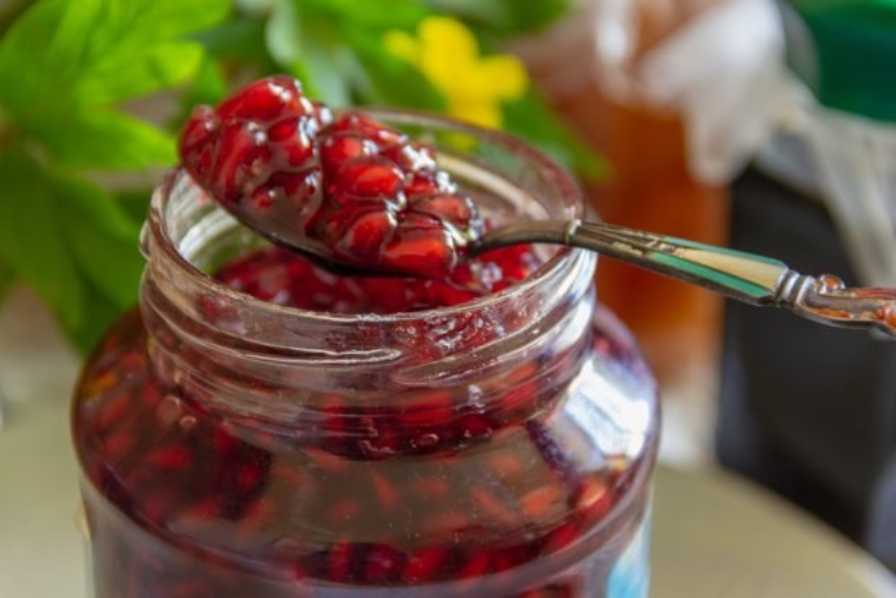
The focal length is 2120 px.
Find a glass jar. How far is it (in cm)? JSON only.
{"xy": [367, 423], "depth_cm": 31.4}
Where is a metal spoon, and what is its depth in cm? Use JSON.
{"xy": [666, 260], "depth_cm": 31.5}
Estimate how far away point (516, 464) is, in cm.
31.9
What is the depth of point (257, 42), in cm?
43.9
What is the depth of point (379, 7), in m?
0.442
